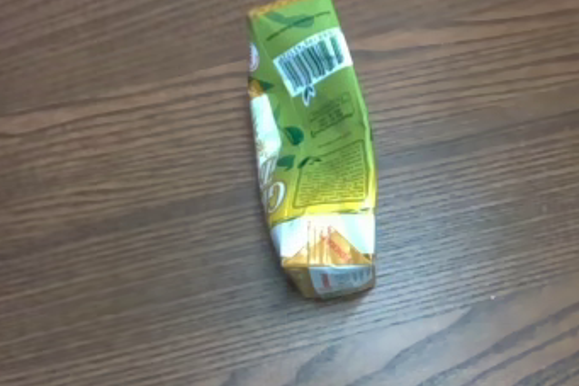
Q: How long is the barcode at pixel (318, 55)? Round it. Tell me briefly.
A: Around 3 cm, longest side.
